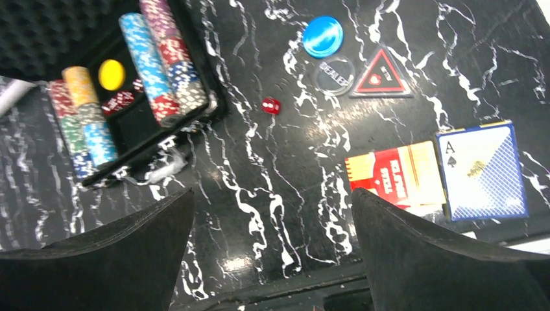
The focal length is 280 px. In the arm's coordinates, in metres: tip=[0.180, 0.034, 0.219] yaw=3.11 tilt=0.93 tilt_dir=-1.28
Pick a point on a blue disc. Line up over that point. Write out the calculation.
Blue disc: pixel (323, 34)
Where the gripper would land: (333, 170)
Gap right in the image: about -0.009 m
Gap up in the image: about 0.167 m
Image right, in the arm's axes = (cos(yaw), sin(yaw)) = (cos(3.11), sin(3.11)) = (-1.000, 0.032)
Image up, in the arm's axes = (-sin(yaw), cos(yaw)) = (-0.032, -1.000)
Move = gap right * image right + gap up * image up = -0.009 * (-1.000, 0.032) + 0.167 * (-0.032, -1.000) = (0.004, -0.167) m
Target = tip + move = (0.180, 0.034) + (0.004, -0.167) = (0.184, -0.133) m
Distance to move = sqrt(0.004^2 + (-0.167)^2) = 0.167 m
Lined up before the move (within 0.02 m)? 0.167 >= 0.02, so no
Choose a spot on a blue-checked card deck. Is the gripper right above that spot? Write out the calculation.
Blue-checked card deck: pixel (478, 149)
Where the gripper would land: (333, 170)
Gap right in the image: about 0.146 m
Gap up in the image: about 0.024 m
Image right, in the arm's axes = (cos(yaw), sin(yaw)) = (cos(3.11), sin(3.11)) = (-1.000, 0.032)
Image up, in the arm's axes = (-sin(yaw), cos(yaw)) = (-0.032, -1.000)
Move = gap right * image right + gap up * image up = 0.146 * (-1.000, 0.032) + 0.024 * (-0.032, -1.000) = (-0.147, -0.019) m
Target = tip + move = (0.180, 0.034) + (-0.147, -0.019) = (0.033, 0.015) m
Distance to move = sqrt((-0.147)^2 + (-0.019)^2) = 0.148 m
Lined up (within 0.02 m)? 0.148 >= 0.02, so no
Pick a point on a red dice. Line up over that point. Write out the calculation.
Red dice: pixel (270, 103)
Where the gripper would land: (333, 170)
Gap right in the image: about -0.076 m
Gap up in the image: about 0.085 m
Image right, in the arm's axes = (cos(yaw), sin(yaw)) = (cos(3.11), sin(3.11)) = (-1.000, 0.032)
Image up, in the arm's axes = (-sin(yaw), cos(yaw)) = (-0.032, -1.000)
Move = gap right * image right + gap up * image up = -0.076 * (-1.000, 0.032) + 0.085 * (-0.032, -1.000) = (0.073, -0.087) m
Target = tip + move = (0.180, 0.034) + (0.073, -0.087) = (0.253, -0.053) m
Distance to move = sqrt(0.073^2 + (-0.087)^2) = 0.114 m
Lined up before the move (within 0.02 m)? 0.114 >= 0.02, so no
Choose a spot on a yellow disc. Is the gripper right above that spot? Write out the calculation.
Yellow disc: pixel (111, 69)
Where the gripper would land: (333, 170)
Gap right in the image: about -0.360 m
Gap up in the image: about 0.163 m
Image right, in the arm's axes = (cos(yaw), sin(yaw)) = (cos(3.11), sin(3.11)) = (-1.000, 0.032)
Image up, in the arm's axes = (-sin(yaw), cos(yaw)) = (-0.032, -1.000)
Move = gap right * image right + gap up * image up = -0.360 * (-1.000, 0.032) + 0.163 * (-0.032, -1.000) = (0.355, -0.175) m
Target = tip + move = (0.180, 0.034) + (0.355, -0.175) = (0.535, -0.141) m
Distance to move = sqrt(0.355^2 + (-0.175)^2) = 0.396 m
Lined up (within 0.02 m)? 0.396 >= 0.02, so no
